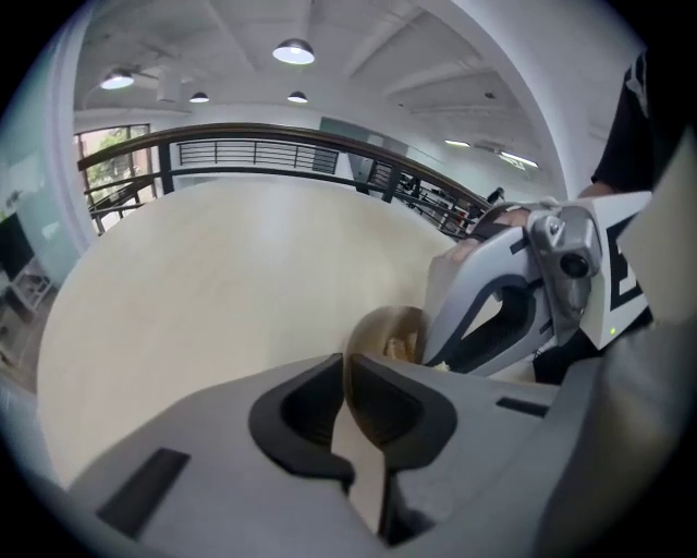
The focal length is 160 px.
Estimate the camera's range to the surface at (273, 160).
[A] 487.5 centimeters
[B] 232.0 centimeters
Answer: A
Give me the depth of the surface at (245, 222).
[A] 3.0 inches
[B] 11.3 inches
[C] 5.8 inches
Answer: B
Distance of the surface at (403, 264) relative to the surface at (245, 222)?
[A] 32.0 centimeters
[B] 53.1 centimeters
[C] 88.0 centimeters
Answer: A
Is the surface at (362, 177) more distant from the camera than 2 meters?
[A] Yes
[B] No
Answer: A
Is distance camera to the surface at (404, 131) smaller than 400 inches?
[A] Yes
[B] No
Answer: A
